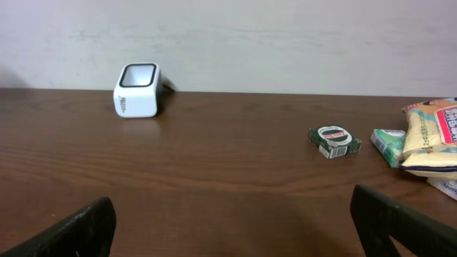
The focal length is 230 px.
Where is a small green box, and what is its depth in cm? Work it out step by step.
Location: (330, 138)
Endpoints: (314, 144), (355, 137)
Apparent span = √((355 − 314)² + (144 − 137)²) = 42 px
Actual span ≈ 6.8 cm
Depth = focal length × actual span / apparent span = 230 × 6.8 / 42 = 37.2 cm
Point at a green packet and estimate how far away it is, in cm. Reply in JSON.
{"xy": [388, 139], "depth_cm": 37.7}
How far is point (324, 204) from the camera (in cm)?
30.2
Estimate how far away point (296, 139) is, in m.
0.428
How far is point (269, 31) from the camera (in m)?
0.520
